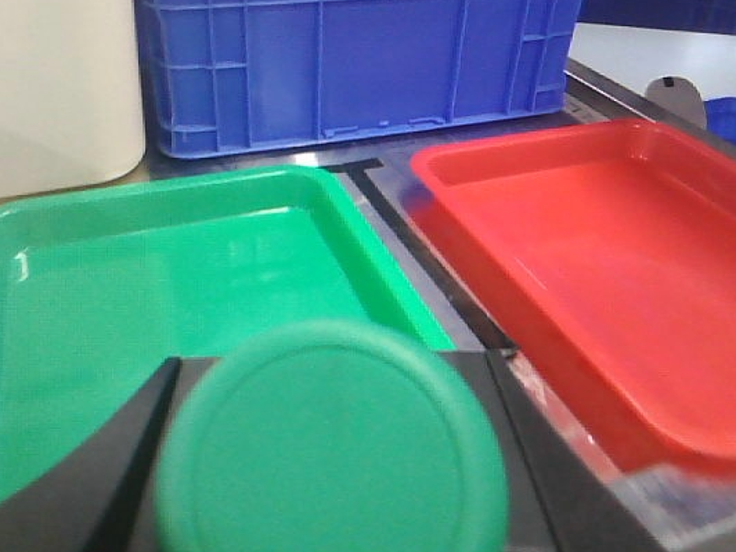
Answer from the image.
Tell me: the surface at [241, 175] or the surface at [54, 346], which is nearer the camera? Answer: the surface at [54, 346]
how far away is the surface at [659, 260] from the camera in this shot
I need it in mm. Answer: around 497 mm
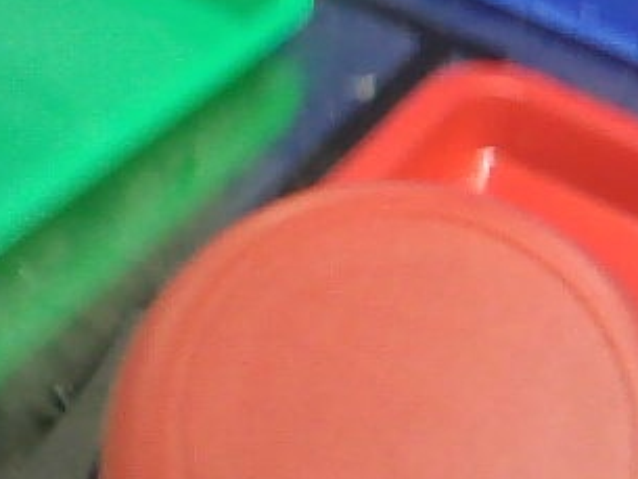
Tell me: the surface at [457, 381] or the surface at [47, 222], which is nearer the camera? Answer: the surface at [457, 381]
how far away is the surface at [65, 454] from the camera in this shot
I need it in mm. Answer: around 92 mm
